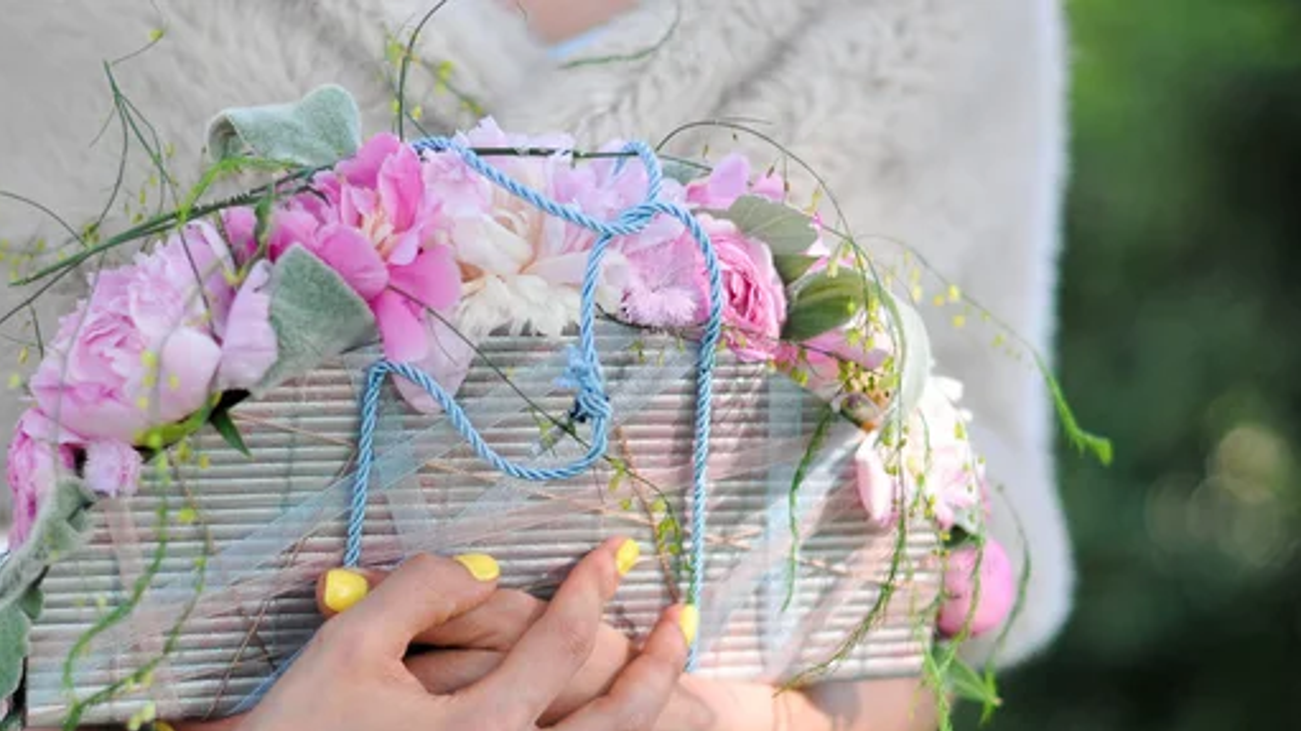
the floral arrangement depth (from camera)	30 inches.
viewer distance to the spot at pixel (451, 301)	30 inches.
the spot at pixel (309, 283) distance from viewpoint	29 inches.
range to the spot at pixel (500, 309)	31 inches.
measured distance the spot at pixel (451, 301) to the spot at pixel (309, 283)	2 inches.
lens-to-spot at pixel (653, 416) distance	32 inches.
